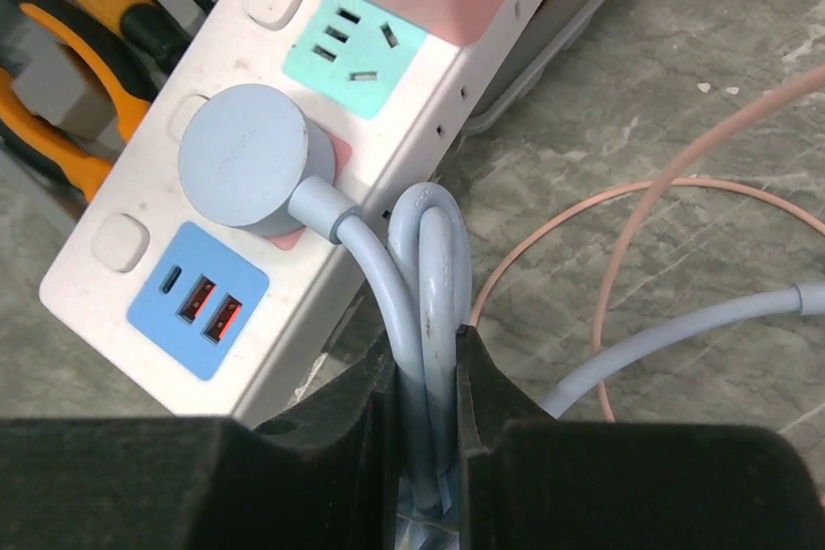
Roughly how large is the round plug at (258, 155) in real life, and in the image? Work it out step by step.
Physical size ≈ 3.5 cm
Opposite edges: (214, 221), (294, 102)
Apparent size = sqrt((294 - 214)^2 + (221 - 102)^2) = 143 px
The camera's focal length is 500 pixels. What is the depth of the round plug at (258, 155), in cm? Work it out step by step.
Distance = focal length * physical size / apparent size = 500 * 3.5 / 143 = 12.2 cm
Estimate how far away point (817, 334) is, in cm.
18.7
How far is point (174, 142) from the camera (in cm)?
14.5
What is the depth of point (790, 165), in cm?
18.9
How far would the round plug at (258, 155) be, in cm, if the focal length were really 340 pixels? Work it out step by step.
Distance = focal length * physical size / apparent size = 340 * 3.5 / 143 = 8.3 cm
